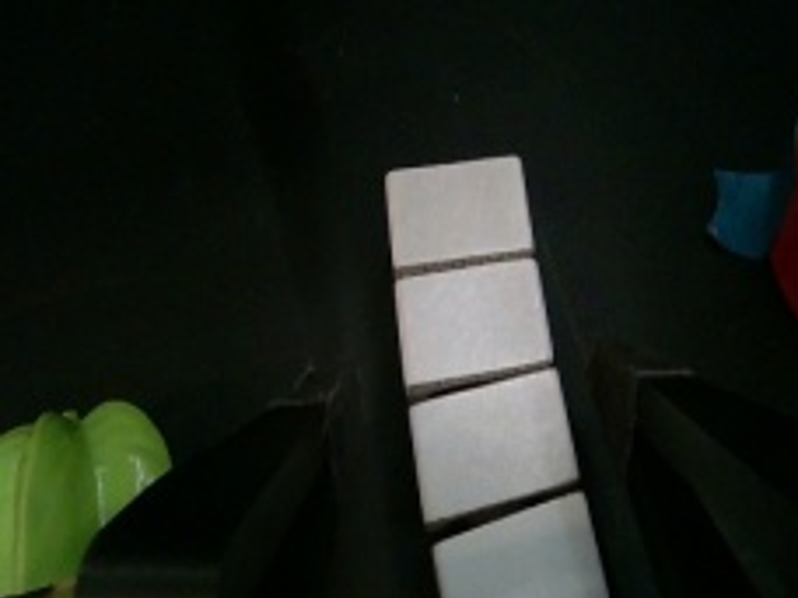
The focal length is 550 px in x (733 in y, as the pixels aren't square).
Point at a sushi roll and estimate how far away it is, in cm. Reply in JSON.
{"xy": [488, 410], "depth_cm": 12.7}
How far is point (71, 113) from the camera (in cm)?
18.6
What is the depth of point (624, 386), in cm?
12.3
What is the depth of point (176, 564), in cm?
7.1
